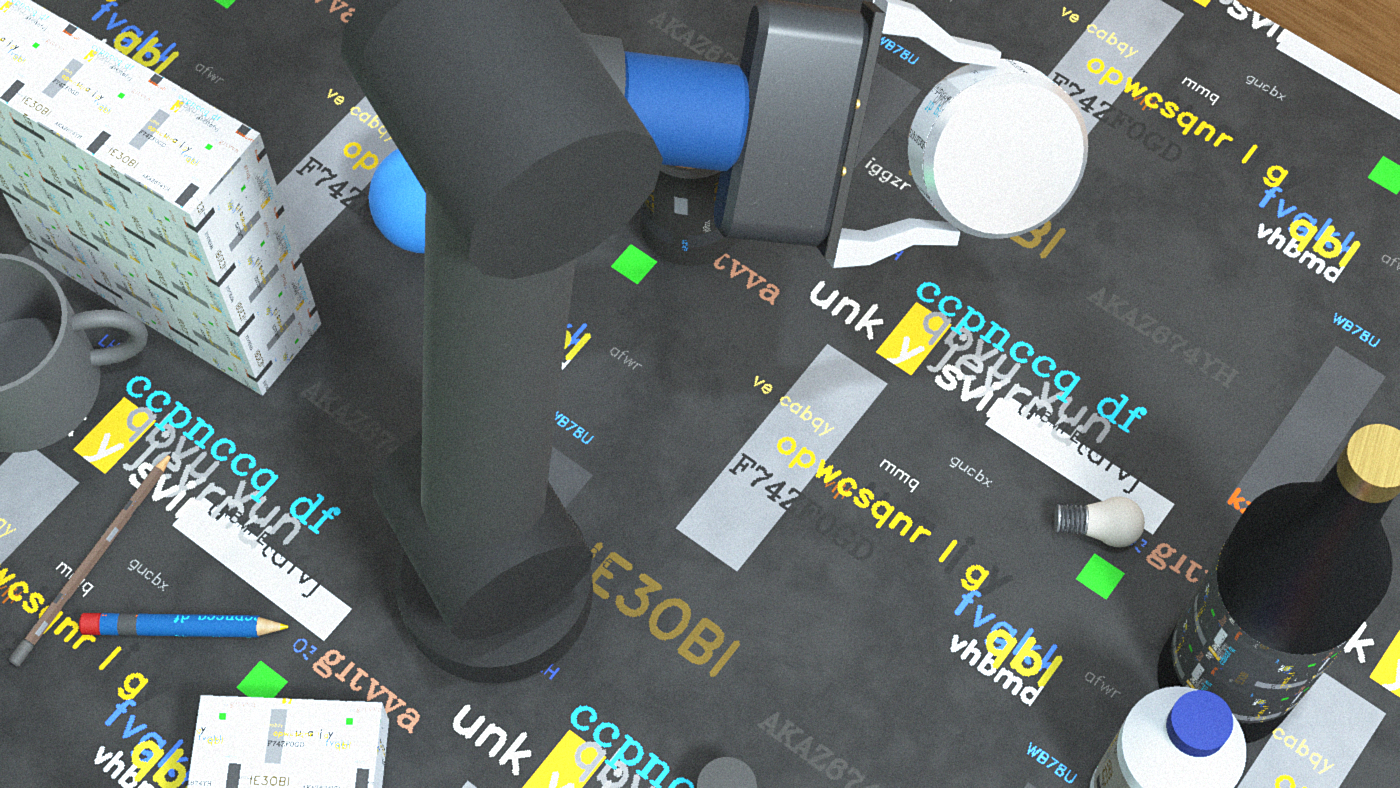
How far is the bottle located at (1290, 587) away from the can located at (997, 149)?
roughly 9.9 inches
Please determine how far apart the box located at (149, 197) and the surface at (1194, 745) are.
roughly 23.2 inches
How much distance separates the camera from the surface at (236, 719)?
roughly 45.5 inches
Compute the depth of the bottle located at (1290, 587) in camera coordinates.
roughly 39.7 inches
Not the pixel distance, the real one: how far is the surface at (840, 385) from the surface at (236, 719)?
roughly 15.6 inches
